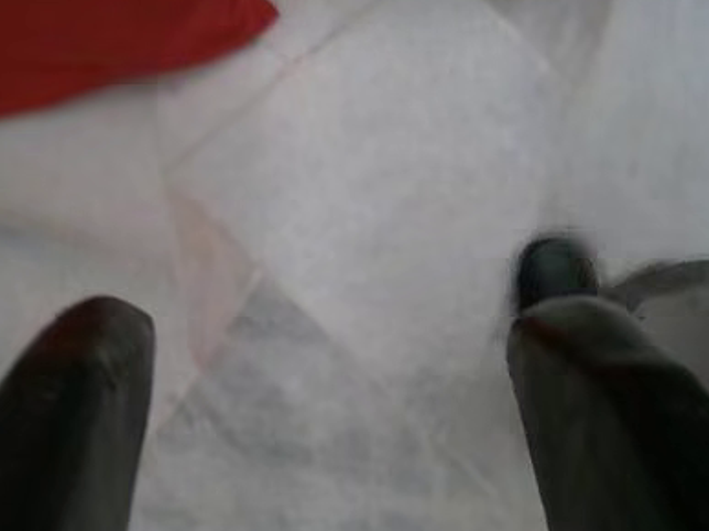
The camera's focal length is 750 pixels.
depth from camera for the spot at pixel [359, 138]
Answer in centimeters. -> 64.4
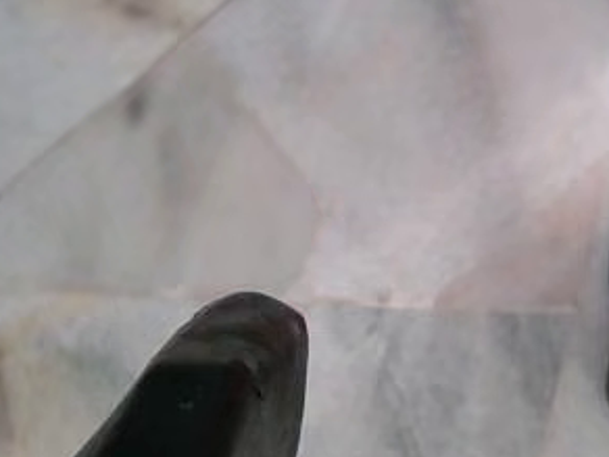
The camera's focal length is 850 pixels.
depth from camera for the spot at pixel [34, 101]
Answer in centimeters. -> 70.0
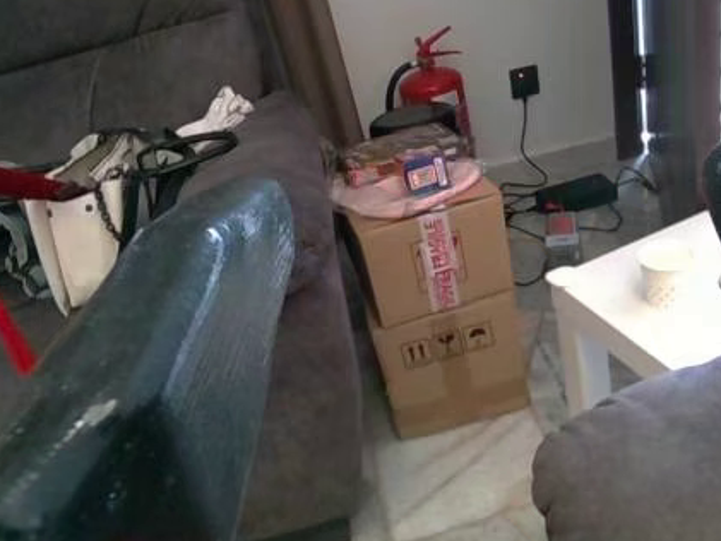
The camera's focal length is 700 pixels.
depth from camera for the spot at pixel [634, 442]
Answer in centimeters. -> 39.8
